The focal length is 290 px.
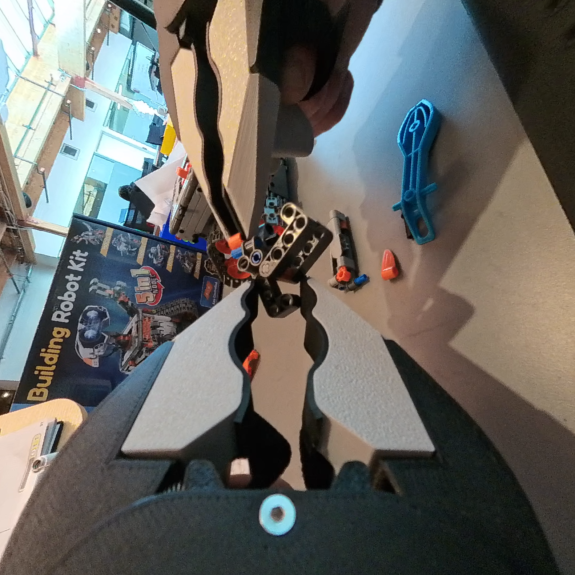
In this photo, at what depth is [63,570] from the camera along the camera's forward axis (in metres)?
0.04

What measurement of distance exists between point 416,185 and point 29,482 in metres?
0.36

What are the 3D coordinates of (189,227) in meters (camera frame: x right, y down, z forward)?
(-0.110, -0.065, 0.331)

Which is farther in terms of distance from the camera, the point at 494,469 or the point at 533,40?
the point at 533,40

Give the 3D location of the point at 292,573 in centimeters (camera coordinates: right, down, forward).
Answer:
(0.1, 4.2, 3.9)

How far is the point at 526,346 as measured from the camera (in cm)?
12.4

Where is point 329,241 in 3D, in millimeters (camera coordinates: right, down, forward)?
(18, -19, 128)

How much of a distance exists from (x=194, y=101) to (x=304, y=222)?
0.280ft

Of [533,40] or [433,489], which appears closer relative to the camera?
[433,489]

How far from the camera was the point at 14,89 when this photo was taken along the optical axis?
187.14 inches

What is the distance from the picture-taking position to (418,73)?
22.8cm

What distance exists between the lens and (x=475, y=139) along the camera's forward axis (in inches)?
6.79

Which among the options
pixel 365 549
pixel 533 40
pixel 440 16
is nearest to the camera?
pixel 365 549

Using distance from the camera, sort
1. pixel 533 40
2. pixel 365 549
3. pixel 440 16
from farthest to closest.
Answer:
pixel 440 16, pixel 533 40, pixel 365 549

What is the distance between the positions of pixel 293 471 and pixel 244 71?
0.26 m

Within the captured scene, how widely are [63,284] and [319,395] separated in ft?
1.42

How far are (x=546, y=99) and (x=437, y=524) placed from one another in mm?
165

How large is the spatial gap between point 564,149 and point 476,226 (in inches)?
1.74

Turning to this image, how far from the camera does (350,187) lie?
0.26m

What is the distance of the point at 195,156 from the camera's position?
15.2 cm

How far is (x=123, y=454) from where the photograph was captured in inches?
2.31

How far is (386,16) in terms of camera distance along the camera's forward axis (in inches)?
11.11
